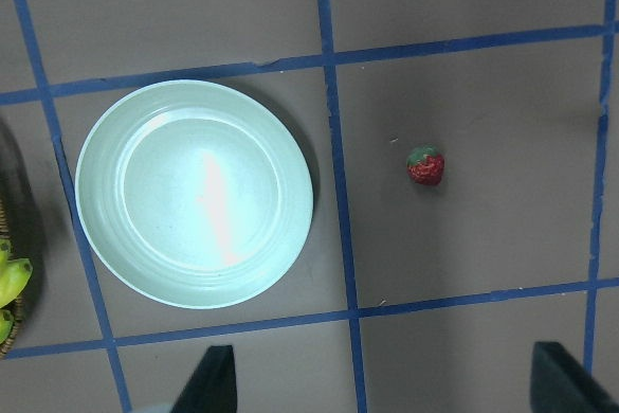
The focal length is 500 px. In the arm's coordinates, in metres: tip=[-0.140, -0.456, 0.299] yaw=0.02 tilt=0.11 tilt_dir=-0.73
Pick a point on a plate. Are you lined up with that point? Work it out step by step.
Plate: at (194, 190)
Going straight down, the gripper lands at: (340, 185)
Offset right in the picture ≈ -0.129 m
Offset up in the picture ≈ 0.001 m
Picture right, in the arm's axes = (cos(yaw), sin(yaw)) = (cos(0.02), sin(0.02)) = (1.000, 0.020)
Picture up, in the arm's axes = (-sin(yaw), cos(yaw)) = (-0.020, 1.000)
Move = offset right * picture right + offset up * picture up = -0.129 * (1.000, 0.020) + 0.001 * (-0.020, 1.000) = (-0.129, -0.002) m
Target = tip + move = (-0.140, -0.456) + (-0.129, -0.002) = (-0.269, -0.458) m
Length of the move = sqrt((-0.129)^2 + (-0.002)^2) = 0.129 m
Lined up (within 0.02 m)? 0.129 >= 0.02, so no
